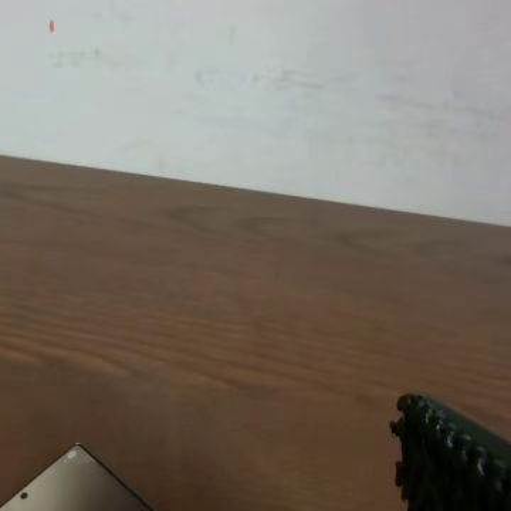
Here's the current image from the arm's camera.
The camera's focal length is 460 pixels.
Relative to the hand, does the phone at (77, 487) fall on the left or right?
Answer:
left
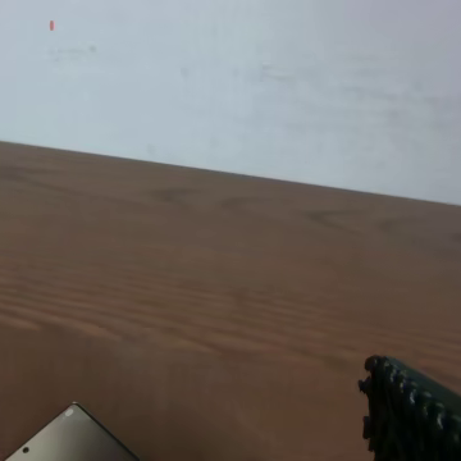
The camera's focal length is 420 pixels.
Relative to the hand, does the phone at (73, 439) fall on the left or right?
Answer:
left
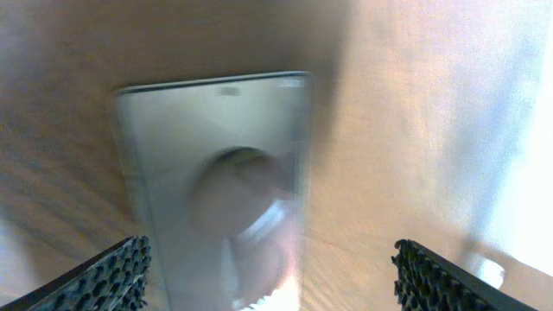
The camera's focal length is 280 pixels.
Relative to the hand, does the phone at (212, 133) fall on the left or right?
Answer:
left
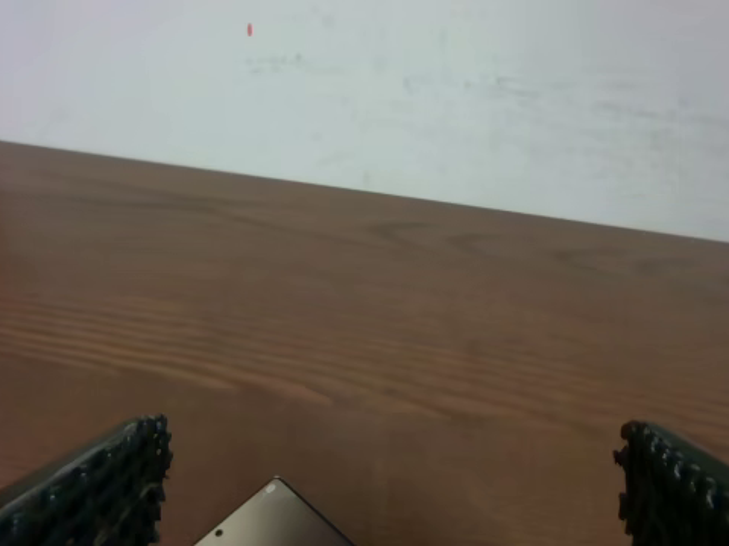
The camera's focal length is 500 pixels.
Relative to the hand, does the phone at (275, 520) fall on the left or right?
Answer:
left
